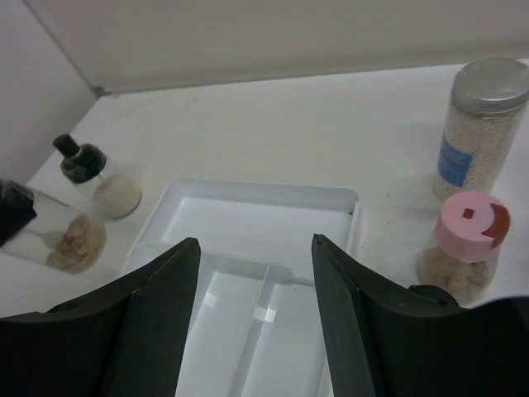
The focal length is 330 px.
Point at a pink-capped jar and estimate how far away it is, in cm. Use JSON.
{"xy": [458, 258], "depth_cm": 25.8}
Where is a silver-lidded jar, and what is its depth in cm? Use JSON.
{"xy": [489, 97], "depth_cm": 25.6}
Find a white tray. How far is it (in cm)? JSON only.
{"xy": [254, 345], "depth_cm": 33.4}
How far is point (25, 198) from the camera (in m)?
0.294
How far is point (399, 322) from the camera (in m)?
0.051
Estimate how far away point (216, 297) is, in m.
0.380
